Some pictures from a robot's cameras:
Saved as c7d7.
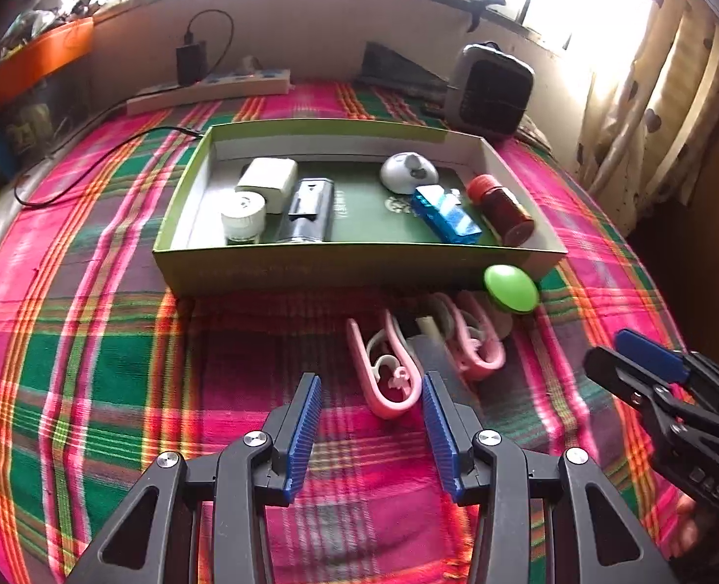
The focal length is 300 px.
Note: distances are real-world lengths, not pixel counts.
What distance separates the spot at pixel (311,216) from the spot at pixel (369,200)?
Around 2.7 inches, point to point.
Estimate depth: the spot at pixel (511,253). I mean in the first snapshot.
Roughly 6.1 inches.
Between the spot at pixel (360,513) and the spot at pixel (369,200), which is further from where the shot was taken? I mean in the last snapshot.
The more distant is the spot at pixel (369,200).
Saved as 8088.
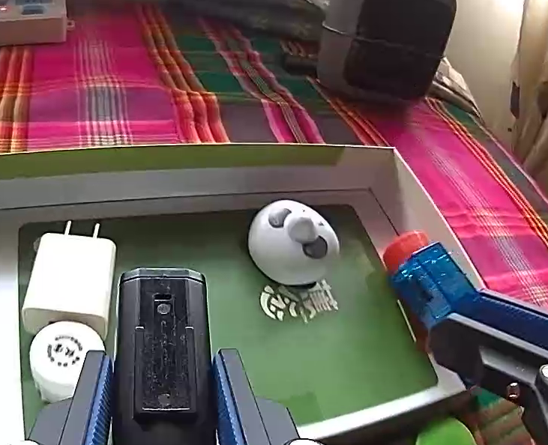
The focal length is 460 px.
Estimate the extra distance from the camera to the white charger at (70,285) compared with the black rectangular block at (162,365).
by 2.1 inches
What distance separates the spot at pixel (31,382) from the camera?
It's roughly 5.8 inches from the lens.
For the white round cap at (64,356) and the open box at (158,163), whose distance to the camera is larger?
It would be the open box.
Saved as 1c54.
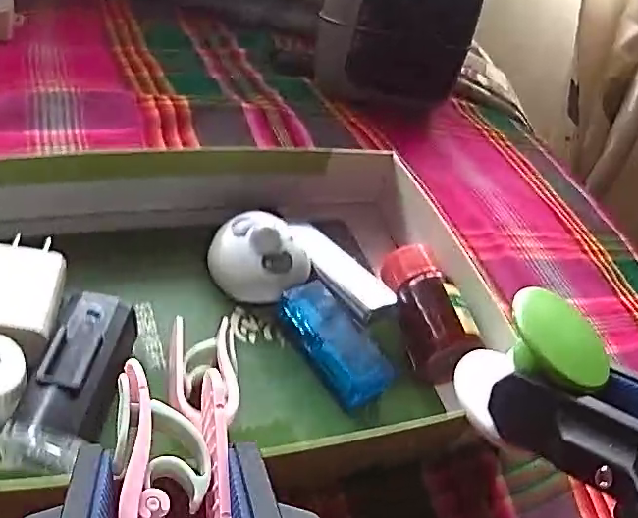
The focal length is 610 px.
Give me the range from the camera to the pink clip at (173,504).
The pink clip at (173,504) sits about 4.6 inches away.
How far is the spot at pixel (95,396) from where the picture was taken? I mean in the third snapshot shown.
Somewhere near 6.9 inches.
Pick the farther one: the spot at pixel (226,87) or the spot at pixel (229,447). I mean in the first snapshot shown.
The spot at pixel (226,87) is more distant.
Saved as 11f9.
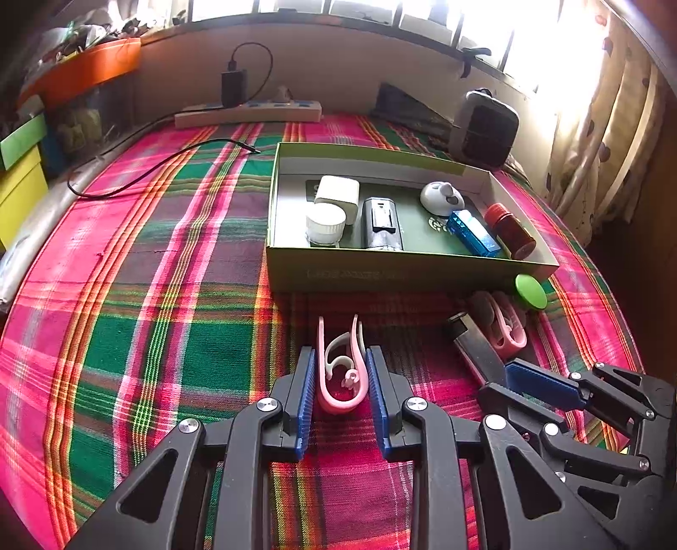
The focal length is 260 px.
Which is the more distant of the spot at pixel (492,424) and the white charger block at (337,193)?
The white charger block at (337,193), by depth.
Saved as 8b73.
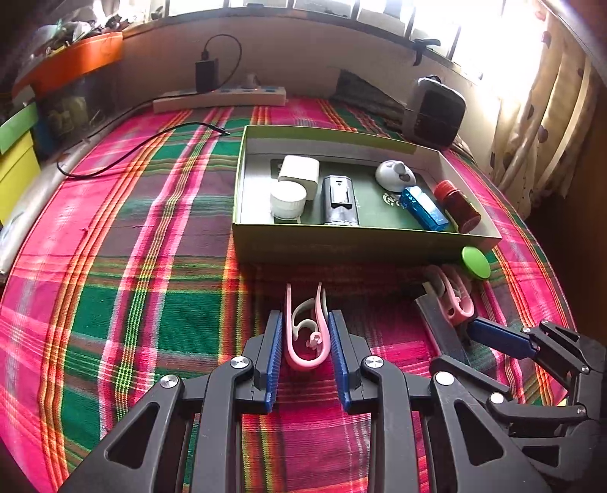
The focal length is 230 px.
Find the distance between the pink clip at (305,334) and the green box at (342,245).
Best guess: 2.3 inches.
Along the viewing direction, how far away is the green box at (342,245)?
Its depth is about 5.6 inches.
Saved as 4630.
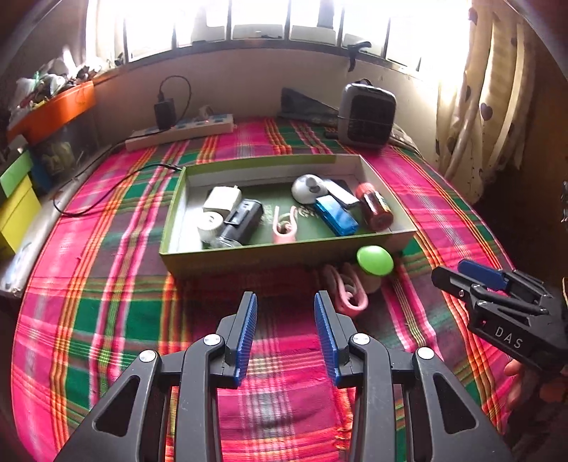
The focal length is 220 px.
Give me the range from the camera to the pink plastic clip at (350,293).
The pink plastic clip at (350,293) sits about 6.5 inches away.
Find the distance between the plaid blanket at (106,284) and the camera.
The camera is 6.5 inches from the plaid blanket at (106,284).
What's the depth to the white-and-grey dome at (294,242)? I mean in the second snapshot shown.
Maybe 8.5 inches.
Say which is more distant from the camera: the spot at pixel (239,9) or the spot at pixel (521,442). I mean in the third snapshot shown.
The spot at pixel (239,9) is further.
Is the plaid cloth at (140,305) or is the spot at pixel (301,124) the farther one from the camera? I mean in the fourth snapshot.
My answer is the spot at pixel (301,124).
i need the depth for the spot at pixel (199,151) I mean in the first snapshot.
Looks like 6.7 inches.
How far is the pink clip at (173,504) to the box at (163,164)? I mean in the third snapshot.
roughly 6.8 inches
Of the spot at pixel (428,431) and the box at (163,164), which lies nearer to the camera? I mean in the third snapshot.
Should be the spot at pixel (428,431).
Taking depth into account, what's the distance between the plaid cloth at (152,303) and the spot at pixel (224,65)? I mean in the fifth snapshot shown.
Roughly 19.8 inches.
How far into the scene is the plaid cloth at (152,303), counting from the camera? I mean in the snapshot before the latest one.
It's about 4.7 inches away.
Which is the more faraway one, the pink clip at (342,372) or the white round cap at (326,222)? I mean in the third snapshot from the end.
The white round cap is further away.
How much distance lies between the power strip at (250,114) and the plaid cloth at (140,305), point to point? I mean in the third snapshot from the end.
That's roughly 14.2 inches.
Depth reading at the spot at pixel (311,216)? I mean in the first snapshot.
Around 6.1 inches.
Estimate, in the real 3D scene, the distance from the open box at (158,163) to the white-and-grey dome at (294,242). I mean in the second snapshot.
Best guess: 2.9 inches.
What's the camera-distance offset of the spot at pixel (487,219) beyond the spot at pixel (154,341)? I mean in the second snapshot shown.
By about 8.9 inches.
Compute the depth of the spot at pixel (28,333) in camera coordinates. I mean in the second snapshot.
Close to 6.3 inches.
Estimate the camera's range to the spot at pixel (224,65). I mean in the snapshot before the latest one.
About 13.8 inches from the camera.
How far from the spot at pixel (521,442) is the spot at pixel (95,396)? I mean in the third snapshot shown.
approx 5.0 inches
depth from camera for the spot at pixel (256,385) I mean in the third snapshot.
Estimated at 8.8 inches.
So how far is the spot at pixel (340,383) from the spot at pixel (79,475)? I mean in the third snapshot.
They're about 5.5 inches apart.
